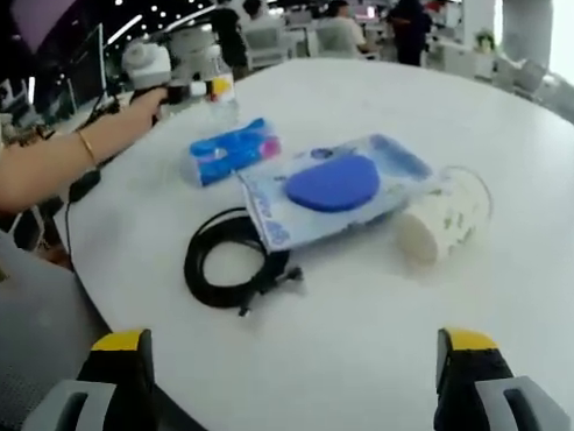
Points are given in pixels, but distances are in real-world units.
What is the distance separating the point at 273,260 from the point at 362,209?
99 millimetres

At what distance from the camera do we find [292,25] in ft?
8.732

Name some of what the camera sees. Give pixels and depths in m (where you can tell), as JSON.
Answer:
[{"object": "packaged blue mouse", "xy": [334, 186], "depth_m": 0.252}, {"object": "coiled black cable", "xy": [227, 260]}, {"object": "paper cup", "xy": [445, 216], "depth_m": 0.171}, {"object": "blue pack", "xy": [229, 150], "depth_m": 0.354}]

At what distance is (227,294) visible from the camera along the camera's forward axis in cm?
20.0

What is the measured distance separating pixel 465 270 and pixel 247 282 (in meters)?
0.200

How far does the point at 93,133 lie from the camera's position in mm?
235

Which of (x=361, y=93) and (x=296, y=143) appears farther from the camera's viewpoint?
(x=361, y=93)

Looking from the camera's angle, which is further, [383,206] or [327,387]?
[383,206]

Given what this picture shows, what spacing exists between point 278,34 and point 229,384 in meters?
3.044

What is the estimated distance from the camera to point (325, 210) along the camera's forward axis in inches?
9.29

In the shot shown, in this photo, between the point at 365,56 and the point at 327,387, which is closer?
the point at 327,387

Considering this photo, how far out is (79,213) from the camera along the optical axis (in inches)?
14.51

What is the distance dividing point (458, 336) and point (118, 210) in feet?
1.463

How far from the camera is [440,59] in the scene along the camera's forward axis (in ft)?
6.512

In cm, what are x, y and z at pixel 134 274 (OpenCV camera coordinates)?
(-17.6, 6.6, 24.0)

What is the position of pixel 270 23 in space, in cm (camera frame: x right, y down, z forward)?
(-19.6, -217.7, 217.9)

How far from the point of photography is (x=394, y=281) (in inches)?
7.56

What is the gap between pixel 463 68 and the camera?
185.4 centimetres
